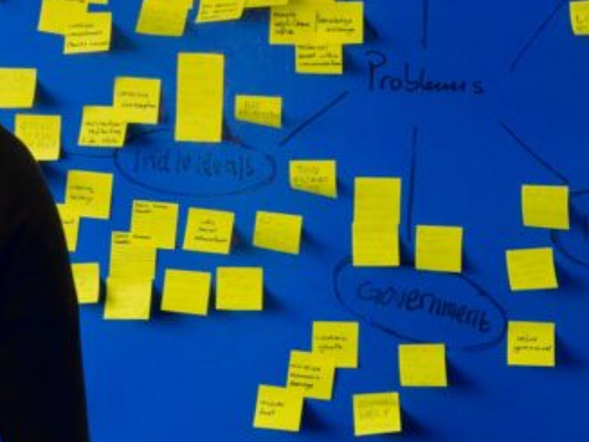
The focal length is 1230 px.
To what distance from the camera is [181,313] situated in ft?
7.40

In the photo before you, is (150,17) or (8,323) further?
(150,17)

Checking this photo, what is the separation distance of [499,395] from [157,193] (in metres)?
0.71

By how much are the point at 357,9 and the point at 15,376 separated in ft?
4.07

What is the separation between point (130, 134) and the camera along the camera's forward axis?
2.25 metres

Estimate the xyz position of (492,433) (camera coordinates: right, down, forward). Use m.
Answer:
(0.35, 0.38, 2.20)

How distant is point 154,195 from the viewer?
7.38ft

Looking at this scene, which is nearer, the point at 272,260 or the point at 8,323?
the point at 8,323

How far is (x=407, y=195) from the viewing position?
2205 mm

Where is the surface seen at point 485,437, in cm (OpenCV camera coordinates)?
(34, 38, 220)

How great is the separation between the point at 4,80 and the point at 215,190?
1.48ft

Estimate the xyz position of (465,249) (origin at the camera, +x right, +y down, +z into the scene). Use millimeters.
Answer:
(301, 51, 2200)

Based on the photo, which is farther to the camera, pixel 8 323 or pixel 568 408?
pixel 568 408

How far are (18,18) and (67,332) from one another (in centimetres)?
124

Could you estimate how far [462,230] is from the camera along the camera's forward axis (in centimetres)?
220

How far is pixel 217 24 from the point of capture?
2.23 meters

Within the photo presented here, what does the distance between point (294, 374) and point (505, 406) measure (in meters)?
0.38

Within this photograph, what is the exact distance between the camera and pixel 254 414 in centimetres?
224

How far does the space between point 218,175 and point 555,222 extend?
23.7 inches

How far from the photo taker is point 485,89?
2186mm

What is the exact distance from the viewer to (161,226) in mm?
2251
